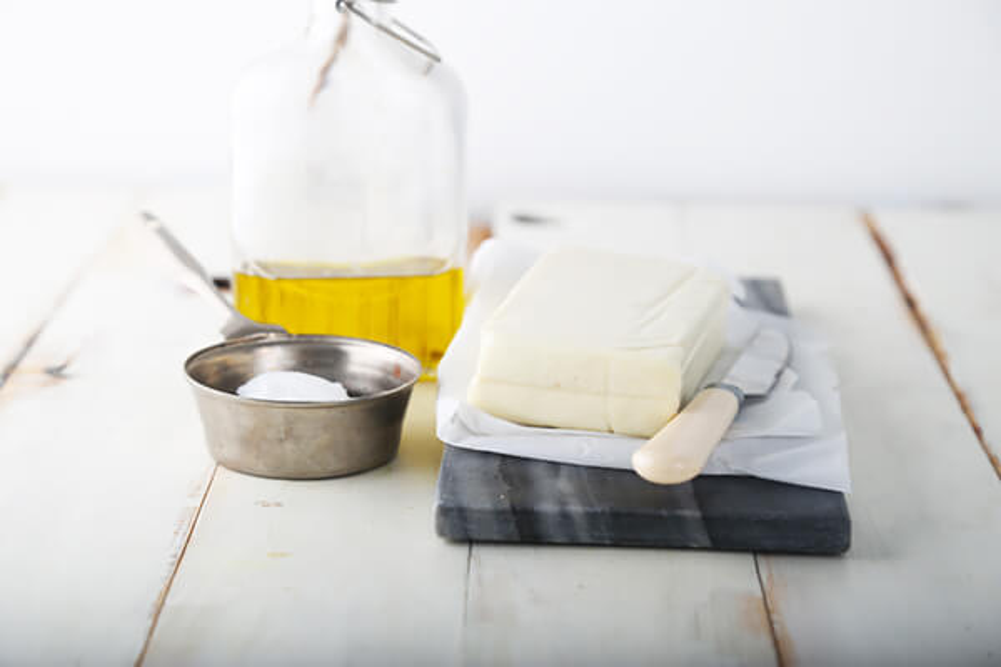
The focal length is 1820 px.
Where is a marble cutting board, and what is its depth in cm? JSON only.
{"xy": [634, 501], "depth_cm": 71.0}
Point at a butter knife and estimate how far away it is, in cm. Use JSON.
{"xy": [713, 412], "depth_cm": 74.0}
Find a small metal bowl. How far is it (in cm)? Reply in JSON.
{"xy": [302, 421], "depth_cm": 72.7}
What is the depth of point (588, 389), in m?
0.749
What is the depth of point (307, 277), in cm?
86.2
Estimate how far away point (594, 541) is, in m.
0.705
